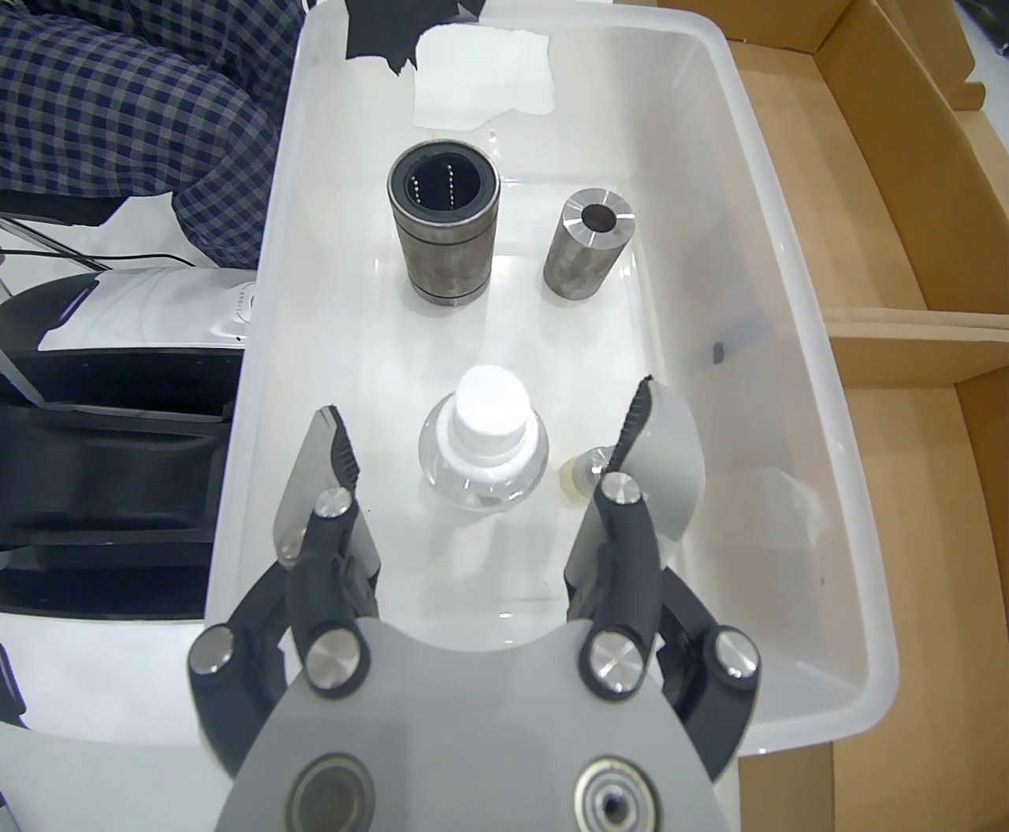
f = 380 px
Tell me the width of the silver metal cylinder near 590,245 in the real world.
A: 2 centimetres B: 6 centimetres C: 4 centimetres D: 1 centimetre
C
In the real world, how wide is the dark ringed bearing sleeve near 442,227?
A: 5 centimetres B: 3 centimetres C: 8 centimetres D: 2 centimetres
A
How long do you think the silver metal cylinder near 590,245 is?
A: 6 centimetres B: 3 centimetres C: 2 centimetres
A
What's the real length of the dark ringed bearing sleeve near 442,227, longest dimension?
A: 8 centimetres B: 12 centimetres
A
